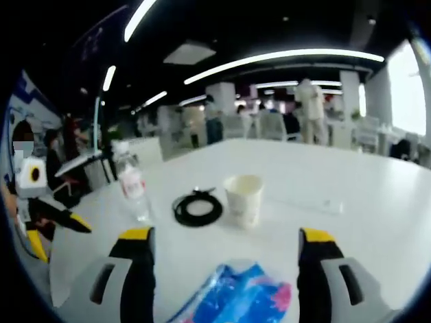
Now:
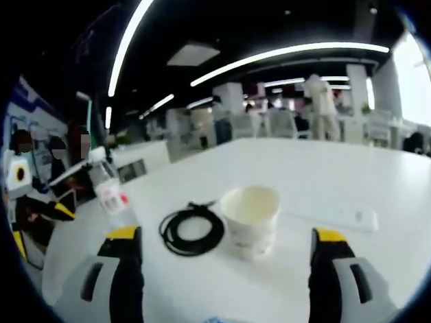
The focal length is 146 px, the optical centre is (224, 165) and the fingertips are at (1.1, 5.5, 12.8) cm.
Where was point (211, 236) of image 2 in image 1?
[213, 214]
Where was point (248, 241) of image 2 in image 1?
[241, 209]
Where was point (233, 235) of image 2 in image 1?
[230, 206]
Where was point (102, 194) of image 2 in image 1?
[125, 180]
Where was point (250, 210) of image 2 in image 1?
[243, 188]
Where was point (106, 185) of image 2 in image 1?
[128, 172]
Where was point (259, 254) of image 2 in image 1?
[249, 223]
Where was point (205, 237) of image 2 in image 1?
[208, 214]
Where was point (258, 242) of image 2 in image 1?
[248, 210]
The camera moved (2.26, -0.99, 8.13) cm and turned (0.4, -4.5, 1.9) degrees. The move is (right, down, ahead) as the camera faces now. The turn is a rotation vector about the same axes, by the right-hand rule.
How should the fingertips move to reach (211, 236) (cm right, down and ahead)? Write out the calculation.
Match in image 1: (213, 214)
Lens distortion: too large to triangulate
Depth ≈ 20.1 cm
Right of the camera ≈ -2.0 cm
Down from the camera ≈ 10.7 cm
Offset = (right, down, depth) − fingertips = (-2.0, 10.7, 20.1) − (1.1, 5.5, 12.8) = (-3.1, 5.2, 7.3) cm
Would closing now pinch that exact spot? no
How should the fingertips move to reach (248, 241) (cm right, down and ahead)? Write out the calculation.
Match in image 1: (241, 209)
Lens distortion: too large to triangulate
Depth ≈ 13.5 cm
Right of the camera ≈ 2.5 cm
Down from the camera ≈ 7.9 cm
Offset = (right, down, depth) − fingertips = (2.5, 7.9, 13.5) − (1.1, 5.5, 12.8) = (1.4, 2.4, 0.7) cm
Would closing now pinch that exact spot? no
